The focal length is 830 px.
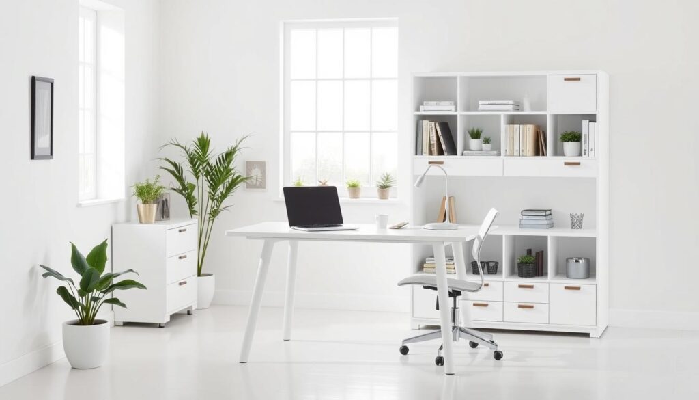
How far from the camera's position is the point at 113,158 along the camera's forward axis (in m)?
6.47

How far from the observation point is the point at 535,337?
5.90 metres

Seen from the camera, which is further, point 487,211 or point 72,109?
point 487,211

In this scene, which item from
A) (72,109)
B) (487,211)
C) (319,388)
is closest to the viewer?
(319,388)

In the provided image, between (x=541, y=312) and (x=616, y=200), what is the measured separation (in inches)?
42.1

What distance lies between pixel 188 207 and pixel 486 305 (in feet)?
8.83

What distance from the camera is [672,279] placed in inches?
244

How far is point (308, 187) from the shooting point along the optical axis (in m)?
5.47

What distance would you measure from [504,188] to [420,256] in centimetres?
84

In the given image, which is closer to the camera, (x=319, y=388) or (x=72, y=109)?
(x=319, y=388)

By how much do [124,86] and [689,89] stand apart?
4.26 m

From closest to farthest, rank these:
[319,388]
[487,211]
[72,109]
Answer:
1. [319,388]
2. [72,109]
3. [487,211]

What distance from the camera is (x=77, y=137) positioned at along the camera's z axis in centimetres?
559

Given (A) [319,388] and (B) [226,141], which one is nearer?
(A) [319,388]

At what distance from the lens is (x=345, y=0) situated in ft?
22.3

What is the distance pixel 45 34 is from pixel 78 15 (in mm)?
480

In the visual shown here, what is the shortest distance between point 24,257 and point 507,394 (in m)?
2.90

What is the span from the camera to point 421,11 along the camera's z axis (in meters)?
6.64

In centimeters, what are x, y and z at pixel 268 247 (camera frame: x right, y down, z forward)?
(-51, 29, 521)

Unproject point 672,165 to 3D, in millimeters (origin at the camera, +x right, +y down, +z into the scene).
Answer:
(2384, -252, 6160)

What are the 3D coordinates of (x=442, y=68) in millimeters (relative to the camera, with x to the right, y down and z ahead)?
(738, -1038, 6602)

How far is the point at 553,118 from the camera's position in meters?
6.14

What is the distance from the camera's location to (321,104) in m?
7.02
